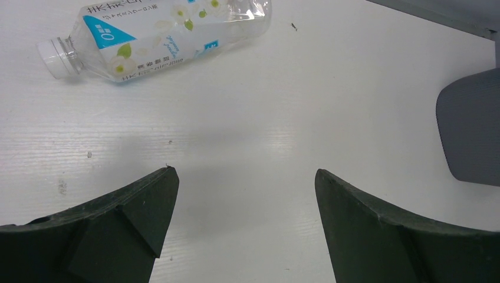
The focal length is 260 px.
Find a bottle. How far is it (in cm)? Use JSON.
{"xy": [134, 36], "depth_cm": 20.5}
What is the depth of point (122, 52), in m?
0.20
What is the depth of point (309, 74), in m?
0.36
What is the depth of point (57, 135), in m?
0.23
